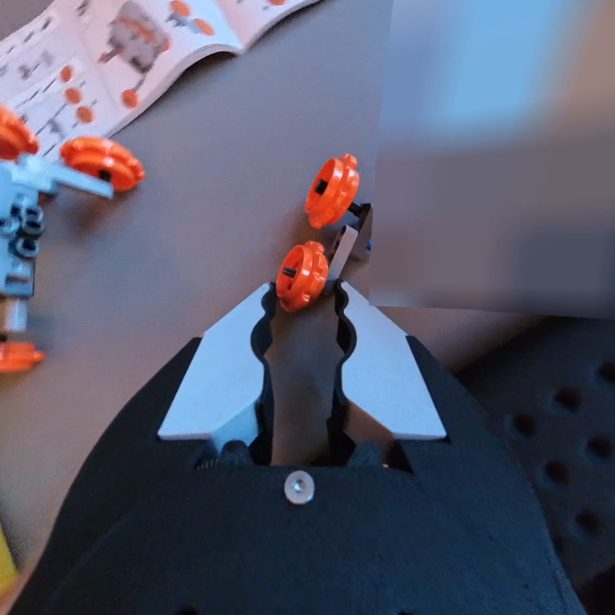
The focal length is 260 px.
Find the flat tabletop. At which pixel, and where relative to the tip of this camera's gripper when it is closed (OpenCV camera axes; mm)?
(216, 199), offset (-59, -57, 17)

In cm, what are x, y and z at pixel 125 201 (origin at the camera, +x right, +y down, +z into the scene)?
(-12.5, -7.3, 17.7)

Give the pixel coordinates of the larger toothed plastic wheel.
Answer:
(332, 190)

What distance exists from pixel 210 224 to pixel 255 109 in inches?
3.32

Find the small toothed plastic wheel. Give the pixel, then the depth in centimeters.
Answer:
[302,276], 12.2 centimeters

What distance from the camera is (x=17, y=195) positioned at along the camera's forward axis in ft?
0.39

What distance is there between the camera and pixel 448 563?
0.04 metres

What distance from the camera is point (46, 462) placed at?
0.16 meters

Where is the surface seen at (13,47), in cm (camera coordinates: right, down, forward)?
(-22.8, -20.2, 20.0)

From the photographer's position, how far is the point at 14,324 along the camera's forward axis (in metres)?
0.12

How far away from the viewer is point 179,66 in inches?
6.65

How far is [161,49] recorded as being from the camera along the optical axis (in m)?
0.17

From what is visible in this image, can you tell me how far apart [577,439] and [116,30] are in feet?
1.20

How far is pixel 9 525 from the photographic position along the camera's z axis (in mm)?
160

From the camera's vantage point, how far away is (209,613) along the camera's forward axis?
1.46 inches

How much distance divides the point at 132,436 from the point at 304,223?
5.35 inches

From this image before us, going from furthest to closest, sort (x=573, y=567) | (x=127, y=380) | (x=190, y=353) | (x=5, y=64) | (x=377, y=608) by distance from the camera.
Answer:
(x=5, y=64) > (x=127, y=380) > (x=573, y=567) > (x=190, y=353) > (x=377, y=608)

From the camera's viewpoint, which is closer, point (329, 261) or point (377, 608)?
point (377, 608)

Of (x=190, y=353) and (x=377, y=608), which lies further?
(x=190, y=353)
